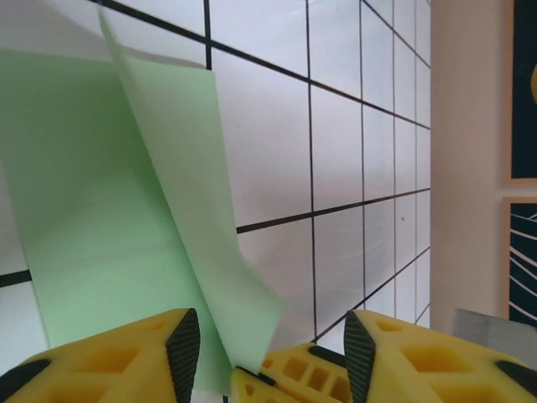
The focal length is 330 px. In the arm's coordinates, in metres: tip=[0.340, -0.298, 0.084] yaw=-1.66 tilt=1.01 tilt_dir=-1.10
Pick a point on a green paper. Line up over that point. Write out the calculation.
Green paper: at (109, 264)
Spot straight below the gripper: (128, 286)
Error right in the picture: about -0.008 m
Error up in the picture: about 0.010 m
Picture right, in the arm's axes = (cos(yaw), sin(yaw)) = (cos(-1.66), sin(-1.66)) = (-0.089, -0.996)
Picture up, in the arm's axes = (-sin(yaw), cos(yaw)) = (0.996, -0.089)
Move = error right * picture right + error up * picture up = -0.008 * (-0.089, -0.996) + 0.010 * (0.996, -0.089) = (0.011, 0.007) m
Goal = tip + move = (0.340, -0.298) + (0.011, 0.007) = (0.351, -0.291) m
Distance to move = sqrt(0.011^2 + 0.007^2) = 0.013 m
Lined up before moving (within 0.02 m)? 0.013 < 0.02, so yes
